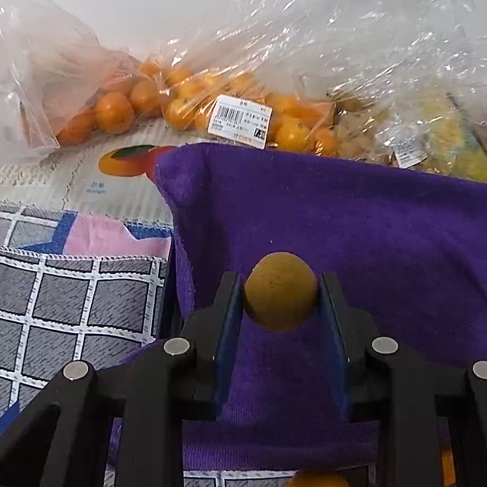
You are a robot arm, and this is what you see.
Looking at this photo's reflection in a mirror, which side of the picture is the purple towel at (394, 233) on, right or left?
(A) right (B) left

B

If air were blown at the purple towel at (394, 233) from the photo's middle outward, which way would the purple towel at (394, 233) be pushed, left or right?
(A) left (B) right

B

